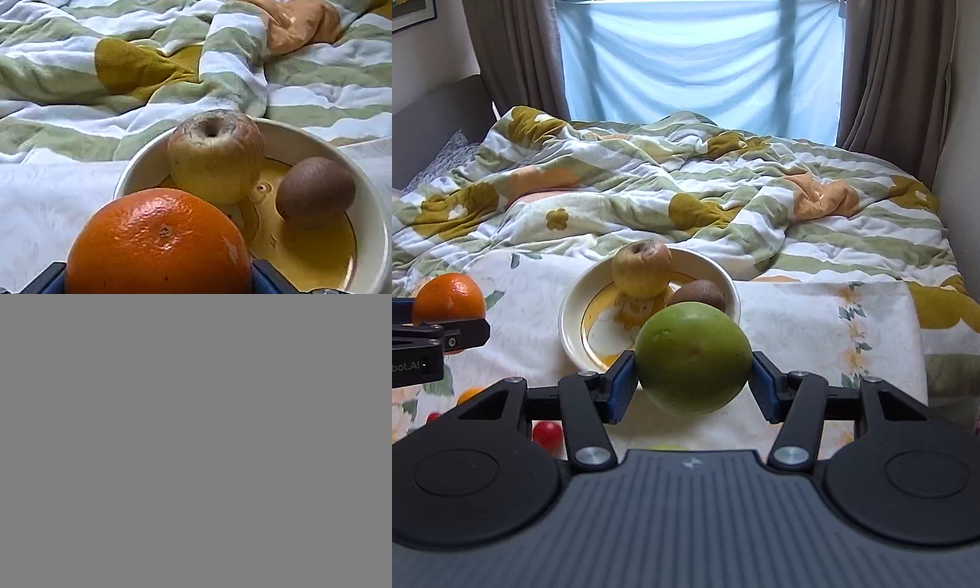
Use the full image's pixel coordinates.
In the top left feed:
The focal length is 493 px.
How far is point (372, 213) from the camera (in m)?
0.341
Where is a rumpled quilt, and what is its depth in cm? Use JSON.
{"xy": [29, 29], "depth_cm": 83.3}
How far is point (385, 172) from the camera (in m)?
0.413
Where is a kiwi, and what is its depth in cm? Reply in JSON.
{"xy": [316, 192], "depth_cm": 33.6}
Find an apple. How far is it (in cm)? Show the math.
Position in the image: (213, 155)
Opposite edges: (174, 131), (259, 178)
Span in the image = √((259 - 174)² + (178 - 131)²) = 97 px
Actual span ≈ 6.9 cm
Depth = focal length × actual span / span in the image = 493 × 6.9 / 97 = 35.1 cm
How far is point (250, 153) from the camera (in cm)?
33.4
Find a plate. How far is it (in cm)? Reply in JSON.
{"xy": [368, 260], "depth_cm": 32.2}
